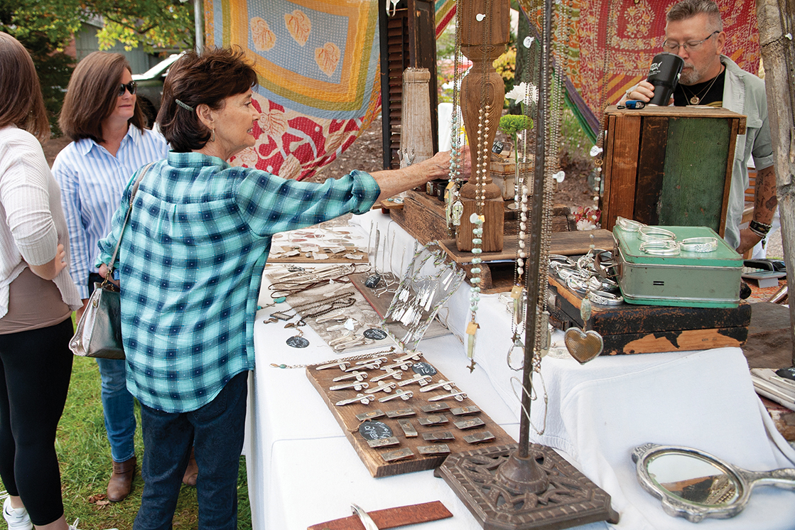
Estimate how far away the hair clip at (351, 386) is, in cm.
156.8
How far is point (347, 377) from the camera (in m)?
1.616
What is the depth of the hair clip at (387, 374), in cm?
163.6
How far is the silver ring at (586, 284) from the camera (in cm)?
143.2
